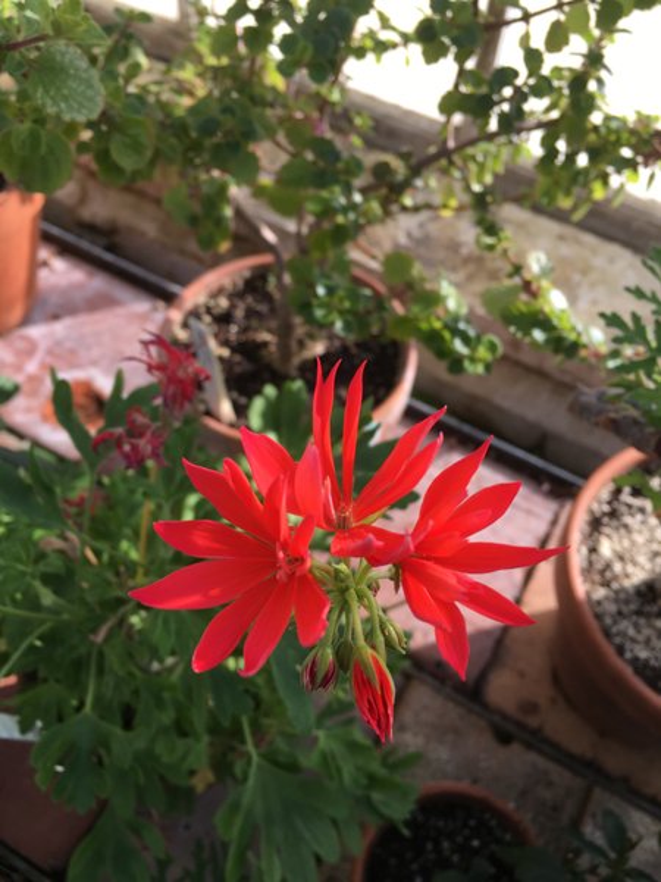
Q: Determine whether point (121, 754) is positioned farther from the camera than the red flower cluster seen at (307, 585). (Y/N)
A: Y
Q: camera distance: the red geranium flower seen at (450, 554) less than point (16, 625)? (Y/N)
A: Y
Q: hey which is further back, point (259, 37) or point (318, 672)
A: point (259, 37)
